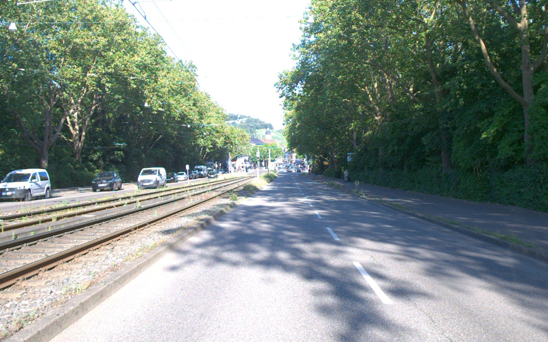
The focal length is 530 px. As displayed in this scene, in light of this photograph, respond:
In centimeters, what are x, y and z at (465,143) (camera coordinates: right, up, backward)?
(960, 131, -2632)

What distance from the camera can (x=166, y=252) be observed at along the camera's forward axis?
969 cm

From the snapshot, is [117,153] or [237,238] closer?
[237,238]

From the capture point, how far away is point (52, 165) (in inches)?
2205

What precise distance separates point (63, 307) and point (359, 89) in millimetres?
49747

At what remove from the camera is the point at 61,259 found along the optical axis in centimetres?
853

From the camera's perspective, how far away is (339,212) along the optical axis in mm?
21394

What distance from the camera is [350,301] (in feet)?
21.3

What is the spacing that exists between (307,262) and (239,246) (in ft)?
7.47

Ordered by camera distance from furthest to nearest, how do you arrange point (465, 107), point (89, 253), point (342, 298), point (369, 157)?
1. point (369, 157)
2. point (465, 107)
3. point (89, 253)
4. point (342, 298)

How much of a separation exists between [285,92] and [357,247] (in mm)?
47059

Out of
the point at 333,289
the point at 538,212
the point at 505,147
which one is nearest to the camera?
the point at 333,289

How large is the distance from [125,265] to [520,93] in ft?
63.5

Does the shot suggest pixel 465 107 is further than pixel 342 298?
Yes

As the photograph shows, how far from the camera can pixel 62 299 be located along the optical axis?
591 cm

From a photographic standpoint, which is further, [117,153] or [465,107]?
[117,153]

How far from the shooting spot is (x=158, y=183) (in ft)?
163

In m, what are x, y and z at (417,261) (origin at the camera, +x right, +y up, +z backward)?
(2.58, -1.56, -9.48)

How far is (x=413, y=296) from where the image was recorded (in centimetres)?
668

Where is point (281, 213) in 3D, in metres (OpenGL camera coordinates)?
(0.28, -1.54, -20.04)

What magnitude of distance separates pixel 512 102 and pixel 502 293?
16954 millimetres

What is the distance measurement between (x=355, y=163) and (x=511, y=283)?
6402 cm

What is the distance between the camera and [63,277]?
297 inches
